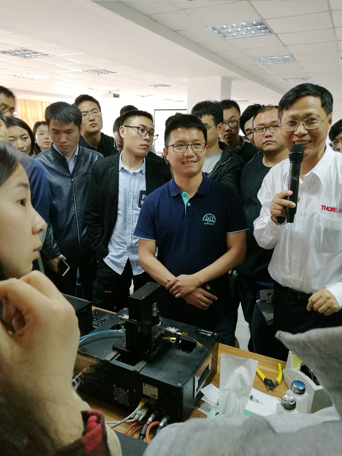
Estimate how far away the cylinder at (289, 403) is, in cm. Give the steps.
Opposite edges: (288, 395), (288, 410)
Physical span ≈ 4.3 cm
Apparent span = 410 - 395 = 15 px
Focal length ≈ 360 px
Depth = focal length * physical span / apparent span = 360 * 4.3 / 15 = 103.2 cm
